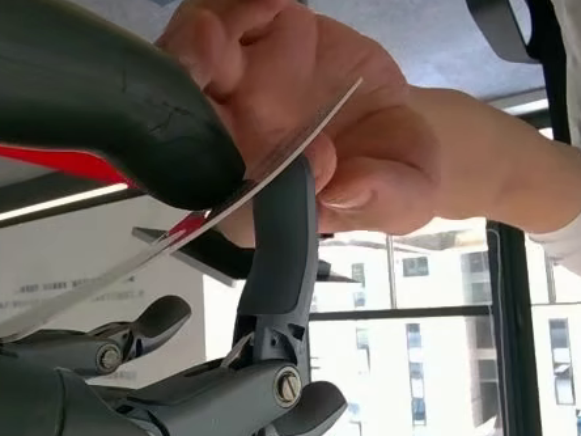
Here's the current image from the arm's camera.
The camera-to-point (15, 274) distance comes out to 3.97 meters.
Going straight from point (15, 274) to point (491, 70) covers 3.38 meters.
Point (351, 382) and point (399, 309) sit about 0.63 meters from each other.
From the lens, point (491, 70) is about 2.93 meters away.
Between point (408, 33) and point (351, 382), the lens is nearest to point (408, 33).
